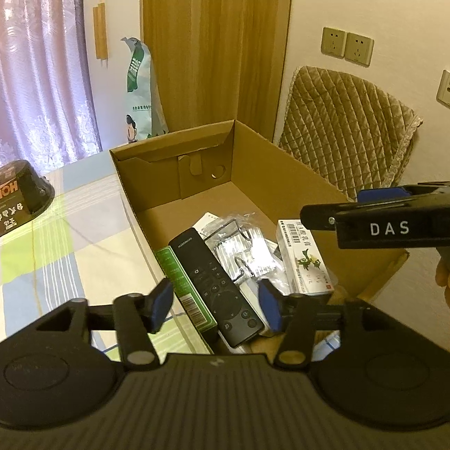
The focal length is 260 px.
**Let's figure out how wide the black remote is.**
approximately 36mm

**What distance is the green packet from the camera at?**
approximately 247mm

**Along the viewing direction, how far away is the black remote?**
approximately 235mm

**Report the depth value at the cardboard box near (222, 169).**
approximately 459mm

